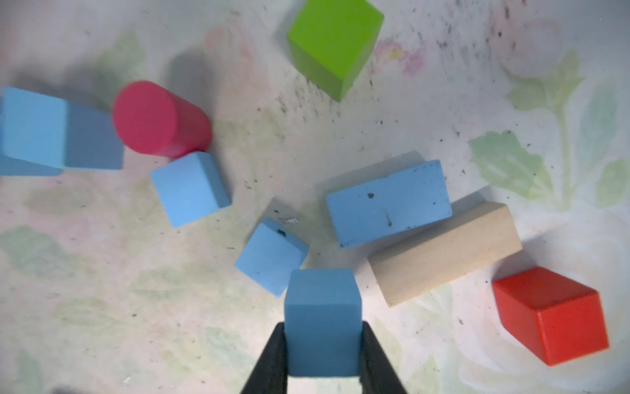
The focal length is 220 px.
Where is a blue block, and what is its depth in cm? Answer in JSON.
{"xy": [401, 201], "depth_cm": 11.5}
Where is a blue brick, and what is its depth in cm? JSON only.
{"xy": [187, 182], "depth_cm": 11.8}
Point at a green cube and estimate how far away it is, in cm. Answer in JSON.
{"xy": [333, 33], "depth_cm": 9.4}
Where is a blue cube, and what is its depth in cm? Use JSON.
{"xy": [57, 133], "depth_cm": 10.3}
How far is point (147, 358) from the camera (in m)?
0.15
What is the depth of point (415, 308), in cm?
13.5
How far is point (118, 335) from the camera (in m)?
0.15
